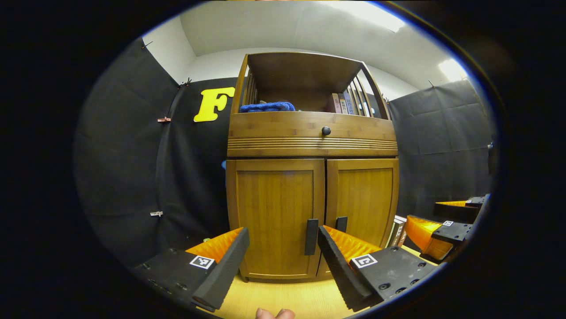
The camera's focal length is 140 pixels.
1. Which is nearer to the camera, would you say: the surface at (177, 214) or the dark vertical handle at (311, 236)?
The dark vertical handle at (311, 236).
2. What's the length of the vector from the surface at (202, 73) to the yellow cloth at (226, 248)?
This image doesn't seem to have a yellow cloth in it.
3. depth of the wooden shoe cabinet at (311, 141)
40.1 cm.
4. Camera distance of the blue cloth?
47.0 cm.
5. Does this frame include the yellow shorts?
No.
